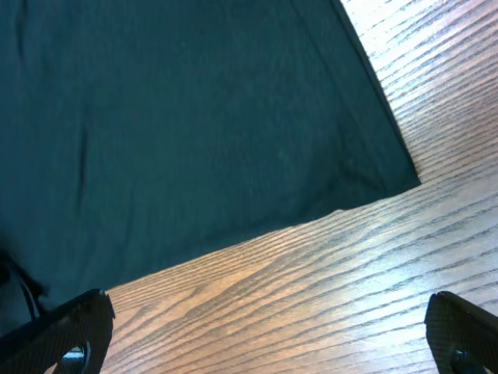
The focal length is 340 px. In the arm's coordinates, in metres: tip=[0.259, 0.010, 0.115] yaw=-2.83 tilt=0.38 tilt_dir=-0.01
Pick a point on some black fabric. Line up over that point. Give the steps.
Black fabric: pixel (166, 128)
Spot straight below the gripper: (342, 185)
Error right in the image ≈ -0.130 m
Error up in the image ≈ 0.027 m
Image right, in the arm's axes = (cos(yaw), sin(yaw)) = (cos(-2.83), sin(-2.83)) = (-0.952, -0.307)
Image up, in the arm's axes = (-sin(yaw), cos(yaw)) = (0.307, -0.952)
Move = error right × image right + error up × image up = -0.130 × (-0.952, -0.307) + 0.027 × (0.307, -0.952) = (0.132, 0.014) m
Target = tip + move = (0.259, 0.010) + (0.132, 0.014) = (0.391, 0.024) m
Length of the move = √(0.132² + 0.014²) = 0.133 m
Already lined up (within 0.02 m)? 0.133 ≥ 0.02, so no
